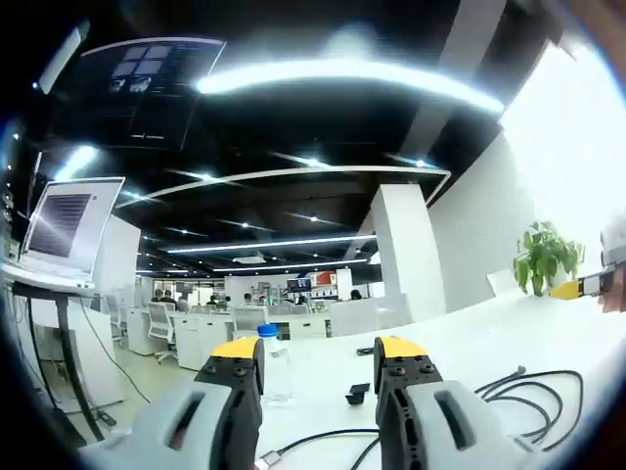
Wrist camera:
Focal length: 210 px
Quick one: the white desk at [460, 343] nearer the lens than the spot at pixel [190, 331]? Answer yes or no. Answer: yes
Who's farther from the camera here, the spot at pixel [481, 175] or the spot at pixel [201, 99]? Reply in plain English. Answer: Of the pair the spot at pixel [481, 175] and the spot at pixel [201, 99], the one farther out is the spot at pixel [481, 175].
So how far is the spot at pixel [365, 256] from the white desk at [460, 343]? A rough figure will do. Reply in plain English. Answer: In the real scene, the spot at pixel [365, 256] and the white desk at [460, 343] are separated by 4.9 meters, point to point.
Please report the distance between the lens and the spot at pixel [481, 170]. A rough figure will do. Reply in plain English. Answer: The z-distance from the camera to the spot at pixel [481, 170] is 2.2 meters.
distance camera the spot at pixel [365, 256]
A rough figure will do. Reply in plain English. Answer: In this image, the depth of the spot at pixel [365, 256] is roughly 5.2 meters.
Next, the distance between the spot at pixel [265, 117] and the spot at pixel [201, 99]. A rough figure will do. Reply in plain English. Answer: The vector from the spot at pixel [265, 117] to the spot at pixel [201, 99] has a length of 0.8 meters.
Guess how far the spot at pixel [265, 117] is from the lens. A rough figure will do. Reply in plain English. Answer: The spot at pixel [265, 117] appears at a camera distance of 2.1 meters.
